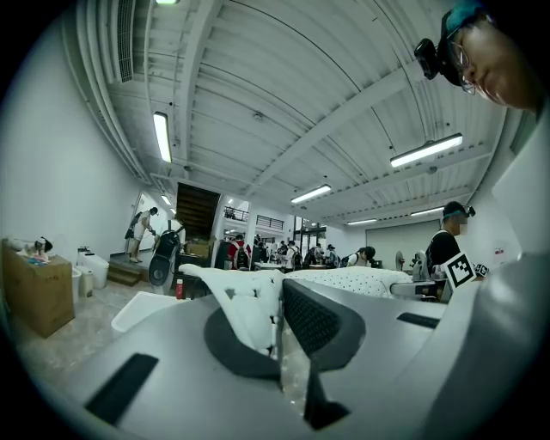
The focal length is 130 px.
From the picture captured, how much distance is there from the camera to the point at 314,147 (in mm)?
1940

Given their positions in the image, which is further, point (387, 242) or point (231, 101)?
point (387, 242)

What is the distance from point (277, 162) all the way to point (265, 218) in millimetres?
2746

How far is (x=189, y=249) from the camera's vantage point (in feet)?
8.811

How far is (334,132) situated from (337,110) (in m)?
0.396

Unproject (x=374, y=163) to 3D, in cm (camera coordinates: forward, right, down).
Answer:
(198.8, 179.3, -100.7)

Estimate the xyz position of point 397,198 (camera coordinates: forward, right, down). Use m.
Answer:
(2.998, 3.521, -0.575)

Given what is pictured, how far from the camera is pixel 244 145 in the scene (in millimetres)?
2055

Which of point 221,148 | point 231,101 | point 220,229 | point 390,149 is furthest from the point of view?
point 220,229

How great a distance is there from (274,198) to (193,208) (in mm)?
2754

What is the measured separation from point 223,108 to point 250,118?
1.300 ft

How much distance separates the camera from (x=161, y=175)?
250.3 centimetres

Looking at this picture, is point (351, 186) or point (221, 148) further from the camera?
point (351, 186)

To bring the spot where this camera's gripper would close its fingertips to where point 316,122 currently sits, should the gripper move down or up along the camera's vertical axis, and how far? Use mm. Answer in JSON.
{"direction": "up", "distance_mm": 1340}

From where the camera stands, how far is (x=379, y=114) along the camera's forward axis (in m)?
1.105

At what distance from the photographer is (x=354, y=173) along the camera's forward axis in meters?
2.406

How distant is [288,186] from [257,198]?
114.5cm

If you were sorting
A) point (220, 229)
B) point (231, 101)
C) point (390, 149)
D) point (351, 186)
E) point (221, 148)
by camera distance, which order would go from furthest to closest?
point (220, 229), point (351, 186), point (221, 148), point (390, 149), point (231, 101)

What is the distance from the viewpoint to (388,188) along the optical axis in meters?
2.675

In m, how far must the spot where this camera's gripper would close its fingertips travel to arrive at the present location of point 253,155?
2.546

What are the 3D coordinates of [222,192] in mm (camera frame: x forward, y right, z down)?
(3485, -1594, -704)

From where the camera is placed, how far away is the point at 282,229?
491.2cm

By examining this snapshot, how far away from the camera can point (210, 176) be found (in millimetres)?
3137

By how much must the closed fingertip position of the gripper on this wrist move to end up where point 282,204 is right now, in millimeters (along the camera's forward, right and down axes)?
(4276, 137, -485)

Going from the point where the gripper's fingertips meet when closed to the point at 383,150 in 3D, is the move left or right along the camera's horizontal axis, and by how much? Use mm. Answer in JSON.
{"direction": "right", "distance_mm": 1735}

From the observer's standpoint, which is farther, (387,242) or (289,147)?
(387,242)

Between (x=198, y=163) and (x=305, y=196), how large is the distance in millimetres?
2621
